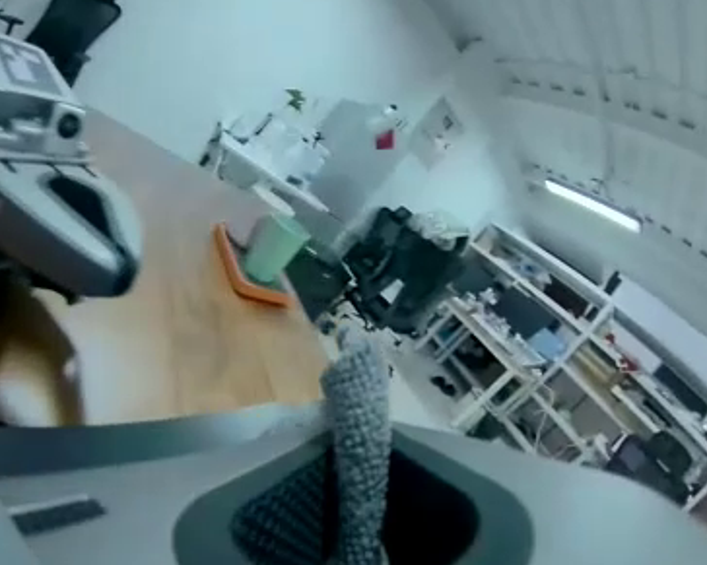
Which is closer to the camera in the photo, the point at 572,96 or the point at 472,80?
the point at 572,96

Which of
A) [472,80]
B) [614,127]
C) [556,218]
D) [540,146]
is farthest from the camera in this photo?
[556,218]

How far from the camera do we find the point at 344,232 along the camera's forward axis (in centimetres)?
273.1

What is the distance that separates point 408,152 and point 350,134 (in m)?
0.880

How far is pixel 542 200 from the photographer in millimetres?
3818

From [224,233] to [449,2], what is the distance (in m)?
3.067

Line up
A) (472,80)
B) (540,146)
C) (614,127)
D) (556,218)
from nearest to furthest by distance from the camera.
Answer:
(614,127) < (472,80) < (540,146) < (556,218)

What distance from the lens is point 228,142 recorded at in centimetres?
133.1

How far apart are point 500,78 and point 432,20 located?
1045 millimetres

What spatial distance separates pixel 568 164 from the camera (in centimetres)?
282.0

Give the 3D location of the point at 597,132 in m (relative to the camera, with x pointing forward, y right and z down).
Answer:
(2.043, 2.267, -1.381)

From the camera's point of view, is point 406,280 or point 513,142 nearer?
point 406,280

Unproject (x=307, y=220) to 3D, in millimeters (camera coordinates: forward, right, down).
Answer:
(2325, -372, -503)

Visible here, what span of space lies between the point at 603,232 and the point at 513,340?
235.8 centimetres

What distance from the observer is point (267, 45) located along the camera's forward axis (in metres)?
1.754

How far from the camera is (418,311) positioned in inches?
74.98

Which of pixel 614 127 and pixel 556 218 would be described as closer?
pixel 614 127

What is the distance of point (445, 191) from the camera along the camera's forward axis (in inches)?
124.63

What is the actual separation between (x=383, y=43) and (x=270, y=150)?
5.313 feet

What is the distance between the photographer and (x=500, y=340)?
91.91 inches

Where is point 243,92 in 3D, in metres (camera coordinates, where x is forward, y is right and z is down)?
(1.884, -0.832, -1.417)

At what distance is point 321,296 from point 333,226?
80.8cm

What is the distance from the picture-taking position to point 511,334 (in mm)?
2559
